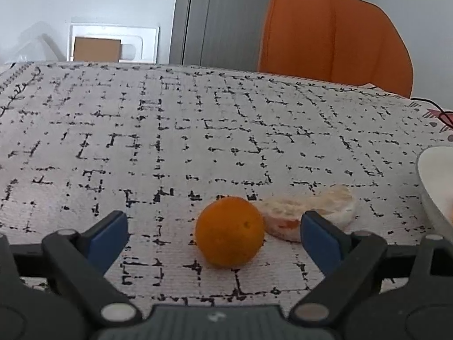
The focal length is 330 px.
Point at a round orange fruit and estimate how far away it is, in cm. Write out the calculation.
Position in the image: (230, 226)
Endpoints: (201, 251), (259, 212)
Size in the image = √((259 − 201)² + (251 − 212)²) = 70 px
Actual size ≈ 4.0 cm
Depth = focal length × actual size ÷ size in the image = 330 × 4.0 ÷ 70 = 18.9 cm
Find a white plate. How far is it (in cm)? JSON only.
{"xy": [444, 168], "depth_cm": 27.9}
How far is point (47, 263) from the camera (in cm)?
8.3
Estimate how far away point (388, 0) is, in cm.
122.2
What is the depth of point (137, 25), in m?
1.553
